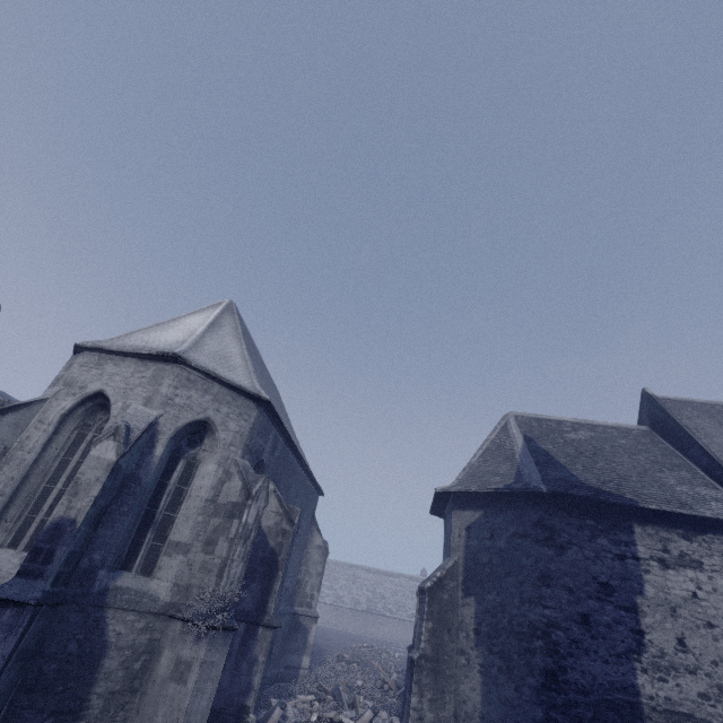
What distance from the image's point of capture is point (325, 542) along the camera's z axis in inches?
714

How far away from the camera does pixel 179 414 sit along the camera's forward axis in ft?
29.6

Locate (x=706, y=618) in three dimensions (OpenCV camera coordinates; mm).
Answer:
(9114, 6787, 9547)

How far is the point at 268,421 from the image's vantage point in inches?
452

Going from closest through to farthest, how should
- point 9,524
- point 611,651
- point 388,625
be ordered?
point 9,524
point 611,651
point 388,625

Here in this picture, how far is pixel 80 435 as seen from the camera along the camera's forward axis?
8.84 meters

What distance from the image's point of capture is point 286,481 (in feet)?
45.0

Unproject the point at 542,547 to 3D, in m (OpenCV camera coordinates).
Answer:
(5.42, 5.55, 10.80)

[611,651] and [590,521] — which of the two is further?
[590,521]

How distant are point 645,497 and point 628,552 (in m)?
1.77

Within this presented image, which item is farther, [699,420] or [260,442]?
[699,420]

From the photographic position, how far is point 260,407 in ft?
35.7

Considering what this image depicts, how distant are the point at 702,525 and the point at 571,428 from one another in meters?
5.35

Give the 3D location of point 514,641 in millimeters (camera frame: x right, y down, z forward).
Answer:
(4287, 7831, 10125)

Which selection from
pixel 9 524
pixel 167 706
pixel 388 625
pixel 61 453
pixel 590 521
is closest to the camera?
pixel 167 706

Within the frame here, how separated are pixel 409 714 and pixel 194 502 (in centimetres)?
850

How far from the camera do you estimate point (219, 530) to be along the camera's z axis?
8555 millimetres

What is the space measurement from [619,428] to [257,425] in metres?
15.3

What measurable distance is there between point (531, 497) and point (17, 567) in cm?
1308

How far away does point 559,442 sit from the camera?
47.1 feet

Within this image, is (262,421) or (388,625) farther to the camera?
(388,625)

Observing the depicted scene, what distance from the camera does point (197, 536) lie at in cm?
852

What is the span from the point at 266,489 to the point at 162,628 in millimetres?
3313
